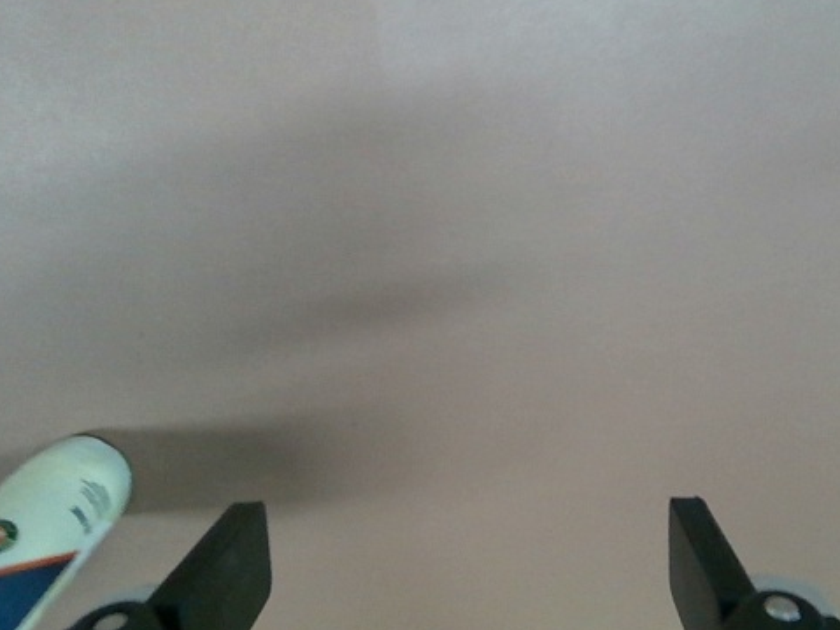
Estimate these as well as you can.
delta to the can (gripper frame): 28.0 cm to the left, 13.0 cm down, 23.0 cm forward.
